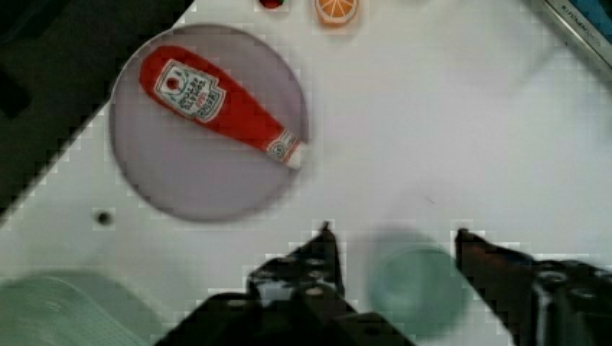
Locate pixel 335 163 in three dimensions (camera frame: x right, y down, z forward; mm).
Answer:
(29, -6, 565)

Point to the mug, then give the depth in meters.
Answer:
[417,287], 0.565 meters

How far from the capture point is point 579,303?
4.19 inches

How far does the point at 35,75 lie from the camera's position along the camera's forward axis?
1.260 metres

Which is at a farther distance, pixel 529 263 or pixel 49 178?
pixel 49 178

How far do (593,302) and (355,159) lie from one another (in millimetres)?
462

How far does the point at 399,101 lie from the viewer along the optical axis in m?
0.568

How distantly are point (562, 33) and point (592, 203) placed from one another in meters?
0.221

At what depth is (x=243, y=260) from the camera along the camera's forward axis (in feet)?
1.836

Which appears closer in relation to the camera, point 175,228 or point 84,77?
point 175,228

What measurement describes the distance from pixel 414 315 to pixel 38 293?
464 millimetres

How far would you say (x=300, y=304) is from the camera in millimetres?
105

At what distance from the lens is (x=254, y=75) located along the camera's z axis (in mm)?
554

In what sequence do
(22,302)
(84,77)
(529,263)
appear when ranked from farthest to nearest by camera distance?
(84,77)
(22,302)
(529,263)

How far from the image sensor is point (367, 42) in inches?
22.32

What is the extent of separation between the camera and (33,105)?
126.5 centimetres

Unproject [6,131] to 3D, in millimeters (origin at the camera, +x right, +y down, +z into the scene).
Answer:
(-865, -103, 1259)

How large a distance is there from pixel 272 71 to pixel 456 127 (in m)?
0.245
